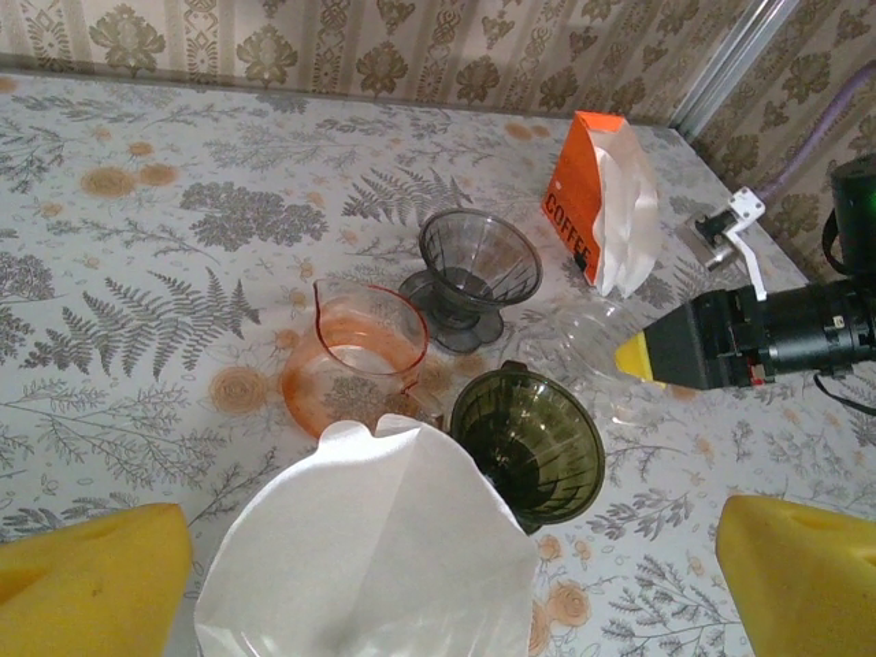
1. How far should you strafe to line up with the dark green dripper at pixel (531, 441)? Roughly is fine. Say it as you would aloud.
six centimetres right
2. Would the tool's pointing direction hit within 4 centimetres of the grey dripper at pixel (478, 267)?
no
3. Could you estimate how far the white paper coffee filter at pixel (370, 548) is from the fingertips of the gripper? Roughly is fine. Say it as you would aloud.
thirteen centimetres
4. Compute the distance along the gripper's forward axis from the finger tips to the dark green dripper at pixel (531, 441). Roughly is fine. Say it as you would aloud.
twenty-five centimetres
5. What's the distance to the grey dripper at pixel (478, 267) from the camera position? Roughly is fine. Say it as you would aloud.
forty-eight centimetres
